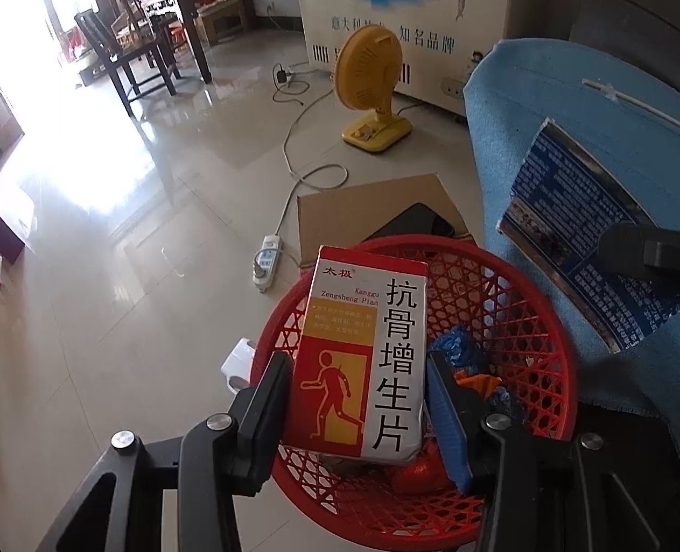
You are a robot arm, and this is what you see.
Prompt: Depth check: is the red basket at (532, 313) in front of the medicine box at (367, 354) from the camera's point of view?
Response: no

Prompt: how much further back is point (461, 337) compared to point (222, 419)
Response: 21.5 cm.

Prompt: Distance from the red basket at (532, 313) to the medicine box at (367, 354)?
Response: Roughly 19.3 cm.

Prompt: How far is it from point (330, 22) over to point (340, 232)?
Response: I'd say 137.7 cm.

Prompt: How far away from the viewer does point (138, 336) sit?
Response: 87.4 cm or so.

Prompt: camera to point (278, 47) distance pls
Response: I'd estimate 199.9 cm.

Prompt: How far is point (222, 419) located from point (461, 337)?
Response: Best guess: 25.9 cm.

